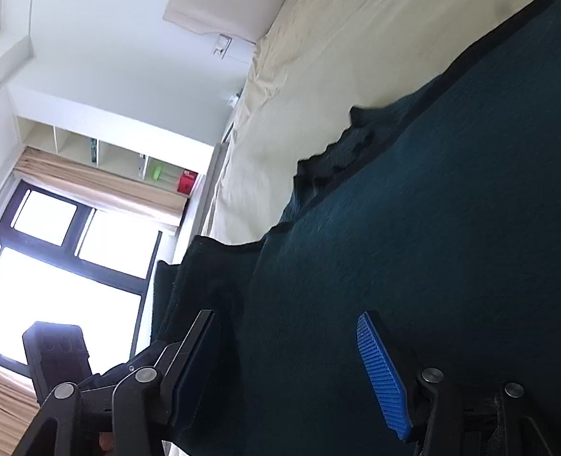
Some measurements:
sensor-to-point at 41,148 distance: 8.1 feet
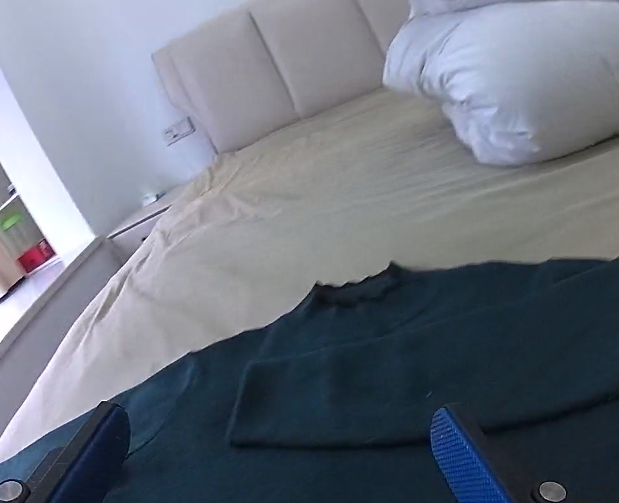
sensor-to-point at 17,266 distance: 7.8 feet
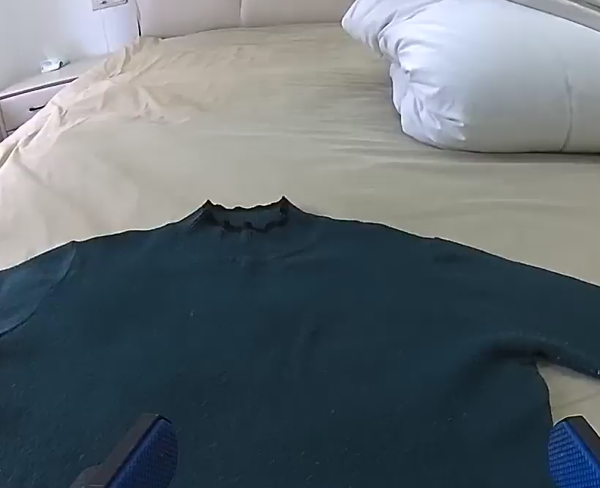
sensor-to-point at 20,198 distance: 2.1 feet
